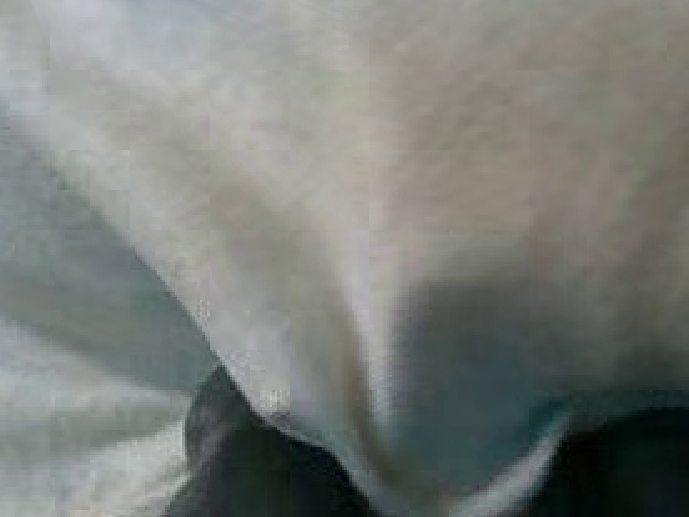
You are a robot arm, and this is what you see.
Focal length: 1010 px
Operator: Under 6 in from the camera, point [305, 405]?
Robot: Yes.
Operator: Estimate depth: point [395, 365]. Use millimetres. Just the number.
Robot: 66
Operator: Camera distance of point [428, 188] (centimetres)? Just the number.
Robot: 6.4
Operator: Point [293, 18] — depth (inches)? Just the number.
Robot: 2.7
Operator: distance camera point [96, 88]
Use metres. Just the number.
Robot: 0.076
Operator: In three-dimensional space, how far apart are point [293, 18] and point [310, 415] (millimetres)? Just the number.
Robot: 26
